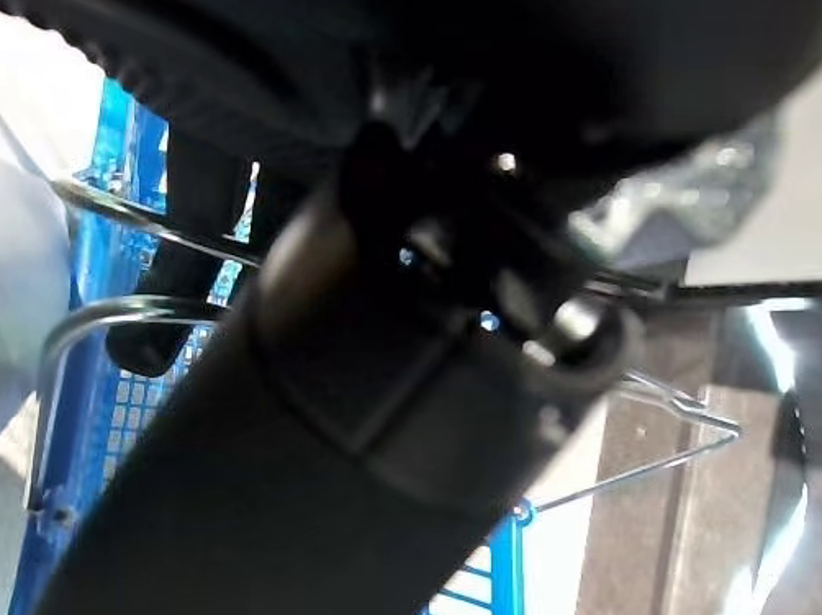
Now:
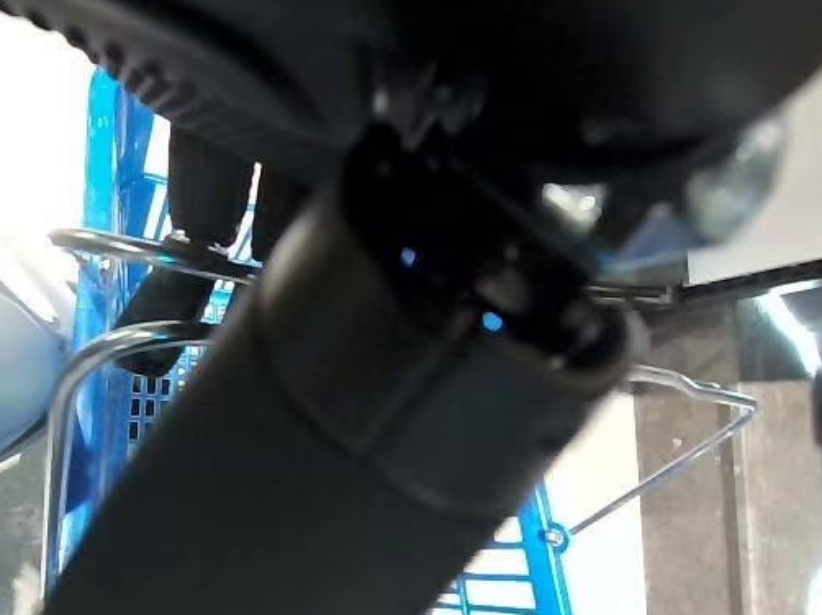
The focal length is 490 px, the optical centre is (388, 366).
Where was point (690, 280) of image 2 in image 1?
[685, 281]
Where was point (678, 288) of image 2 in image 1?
[673, 287]
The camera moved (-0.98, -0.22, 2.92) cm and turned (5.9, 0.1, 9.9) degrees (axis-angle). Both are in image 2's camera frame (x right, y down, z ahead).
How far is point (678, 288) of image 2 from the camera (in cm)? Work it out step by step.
In image 1: (673, 287)
Lens distortion: small
Without the rotation = (673, 287) rotated by (-5.9, -0.1, -9.9) degrees = (654, 291)
Parallax in x = 654 - 678 = -24 px
Pixels from centre = 654 - 388 = 266 px
Depth = (focal length * move right - pixels from centre * move ahead) / parallax = (490 * (-0.98) - 266 * 2.92) / (-24) = (-480.2 - 776.72) / (-24) = -1256.92 / (-24) = 52.4 cm
